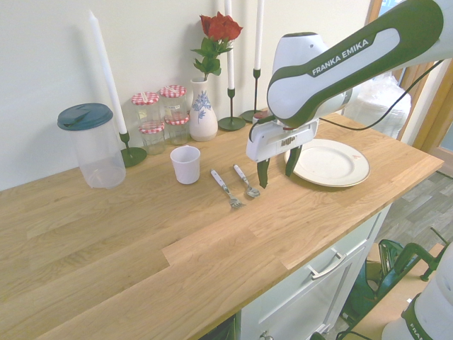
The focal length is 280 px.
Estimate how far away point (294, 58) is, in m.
0.512
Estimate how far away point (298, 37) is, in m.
0.498
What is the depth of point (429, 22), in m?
0.296
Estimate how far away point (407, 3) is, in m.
0.309
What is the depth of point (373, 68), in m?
0.344
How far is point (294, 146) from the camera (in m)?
0.663
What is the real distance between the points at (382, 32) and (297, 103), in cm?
13.8
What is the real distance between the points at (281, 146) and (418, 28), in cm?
35.8
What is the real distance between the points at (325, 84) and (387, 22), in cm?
9.9
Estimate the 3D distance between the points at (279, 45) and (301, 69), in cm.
14.0
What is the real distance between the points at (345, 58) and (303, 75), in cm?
6.5
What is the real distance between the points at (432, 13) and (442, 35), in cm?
2.7
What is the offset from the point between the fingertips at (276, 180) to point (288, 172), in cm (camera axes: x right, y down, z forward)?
3.4, -2.0, 1.1
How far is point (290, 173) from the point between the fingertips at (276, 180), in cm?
4.2
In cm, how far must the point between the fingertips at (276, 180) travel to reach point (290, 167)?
4.9
